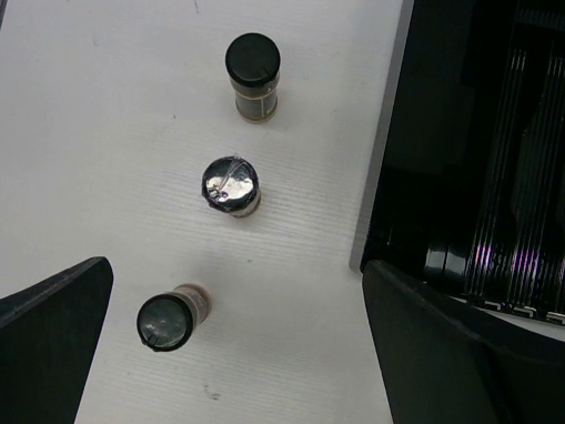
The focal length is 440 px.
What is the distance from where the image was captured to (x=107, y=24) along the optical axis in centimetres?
42.5

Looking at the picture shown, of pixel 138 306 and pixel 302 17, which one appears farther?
pixel 302 17

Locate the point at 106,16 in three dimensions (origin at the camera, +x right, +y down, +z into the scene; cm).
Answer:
(-17.8, -19.8, 42.6)

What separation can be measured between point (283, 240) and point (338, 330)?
0.322ft

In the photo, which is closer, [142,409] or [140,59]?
[142,409]

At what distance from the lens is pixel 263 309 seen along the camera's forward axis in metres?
0.407

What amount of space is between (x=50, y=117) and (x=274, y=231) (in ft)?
0.819

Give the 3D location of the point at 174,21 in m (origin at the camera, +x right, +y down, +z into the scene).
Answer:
(-0.108, -0.190, 0.428)

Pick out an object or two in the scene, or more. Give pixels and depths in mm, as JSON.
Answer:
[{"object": "tray", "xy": [502, 112], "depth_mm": 419}, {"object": "tilted bottle", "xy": [171, 318], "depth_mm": 300}, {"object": "silver-topped bottle", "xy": [232, 185], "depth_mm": 309}, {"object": "black-capped bottle", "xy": [254, 78], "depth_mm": 317}]

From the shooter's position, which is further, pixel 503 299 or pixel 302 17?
pixel 302 17

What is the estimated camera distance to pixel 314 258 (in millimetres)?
413

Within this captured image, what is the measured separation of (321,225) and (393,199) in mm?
71

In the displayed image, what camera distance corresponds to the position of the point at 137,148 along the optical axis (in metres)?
0.416

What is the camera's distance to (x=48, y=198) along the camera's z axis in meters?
0.409

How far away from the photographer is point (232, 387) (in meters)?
0.400

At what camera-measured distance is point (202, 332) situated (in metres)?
0.403

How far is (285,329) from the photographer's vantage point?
0.406 metres

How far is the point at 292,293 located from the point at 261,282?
0.031 metres
